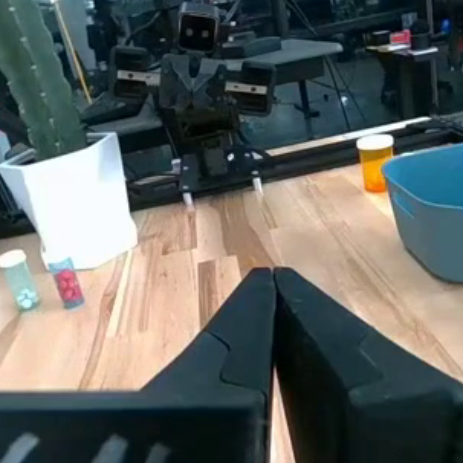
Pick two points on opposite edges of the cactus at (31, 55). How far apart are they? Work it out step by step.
Actual size ≈ 6.4 cm
Endpoints: (1, 68), (54, 47)
Size in the image = sqrt((54 - 1)^2 + (68 - 47)^2) = 57 px
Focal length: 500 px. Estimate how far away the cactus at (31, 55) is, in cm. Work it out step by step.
Distance = focal length * actual size / size in the image = 500 * 6.4 / 57 = 56.1 cm
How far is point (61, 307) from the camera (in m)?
0.52
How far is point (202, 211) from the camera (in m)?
0.70
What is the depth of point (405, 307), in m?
0.40
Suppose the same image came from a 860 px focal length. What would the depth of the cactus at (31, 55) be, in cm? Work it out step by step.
Distance = focal length * actual size / size in the image = 860 * 6.4 / 57 = 96.6 cm
